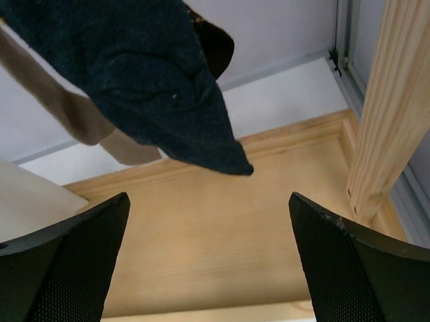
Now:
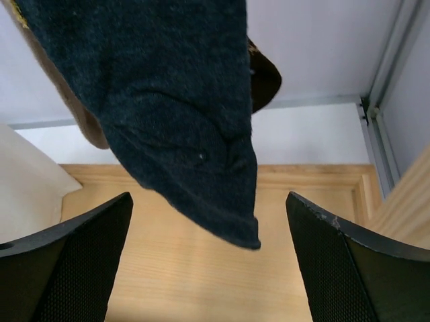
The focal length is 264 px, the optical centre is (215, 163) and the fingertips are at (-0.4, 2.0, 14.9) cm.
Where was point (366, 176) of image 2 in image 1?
[346, 120]
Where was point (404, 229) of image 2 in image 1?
[376, 150]
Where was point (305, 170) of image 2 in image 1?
[289, 130]
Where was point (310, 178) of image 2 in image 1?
[296, 136]
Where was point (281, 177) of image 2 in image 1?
[269, 142]
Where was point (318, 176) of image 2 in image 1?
[303, 133]
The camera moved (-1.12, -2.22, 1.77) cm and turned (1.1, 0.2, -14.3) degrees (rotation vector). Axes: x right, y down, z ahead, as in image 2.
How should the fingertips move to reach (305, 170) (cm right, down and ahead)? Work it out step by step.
In image 1: (289, 130)
Lens distortion: small
With the camera's turn undone = (289, 130) rotated by (-1.1, -0.2, 14.3) degrees = (293, 154)
Shift in y = 154 - 170 = -16 px
Pixels from centre = 154 - 163 = -9 px
Depth = (focal length * move down - pixels from centre * move ahead) / shift = (264 * (-2.22) - (-9) * 1.77) / (-16) = (-586.08 - (-15.93)) / (-16) = -570.15 / (-16) = 35.6 cm
Right of the camera = (x - centre x) * depth / focal length = (305 - 215) * 35.6 / 264 = 12.1 cm
Down from the camera = (y - centre y) * depth / focal length = (170 - 163) * 35.6 / 264 = 0.9 cm
Offset = (right, down, depth) - fingertips = (12.1, 0.9, 35.6) - (-0.4, 2.0, 14.9) = (12.5, -1.1, 20.7) cm
Between the fingers? no
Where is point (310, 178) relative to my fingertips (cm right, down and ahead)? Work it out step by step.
In image 1: (296, 136)
Lens distortion: small
With the camera's turn undone = (296, 136) rotated by (-1.1, -0.2, 14.3) degrees = (298, 162)
Shift in y = 162 - 178 = -16 px
Pixels from centre = 162 - 163 = -1 px
Depth = (focal length * move down - pixels from centre * move ahead) / shift = (264 * (-2.22) - (-1) * 1.77) / (-16) = (-586.08 - (-1.77)) / (-16) = -584.31 / (-16) = 36.5 cm
Right of the camera ≈ 13.3 cm
Down from the camera ≈ 2.1 cm
Offset = (right, down, depth) - fingertips = (13.3, 2.1, 36.5) - (-0.4, 2.0, 14.9) = (13.7, 0.1, 21.6) cm
Between the fingers? no
